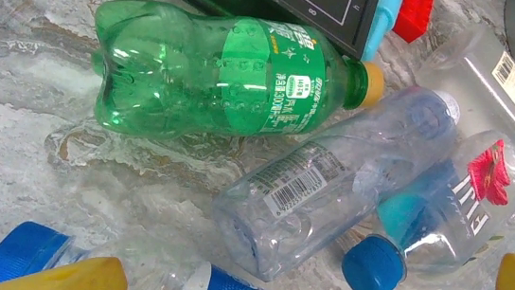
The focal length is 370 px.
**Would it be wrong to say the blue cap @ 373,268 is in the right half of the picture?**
no

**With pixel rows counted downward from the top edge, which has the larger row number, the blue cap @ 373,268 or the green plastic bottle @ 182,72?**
the blue cap

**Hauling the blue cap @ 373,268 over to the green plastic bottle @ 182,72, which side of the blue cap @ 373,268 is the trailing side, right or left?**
right

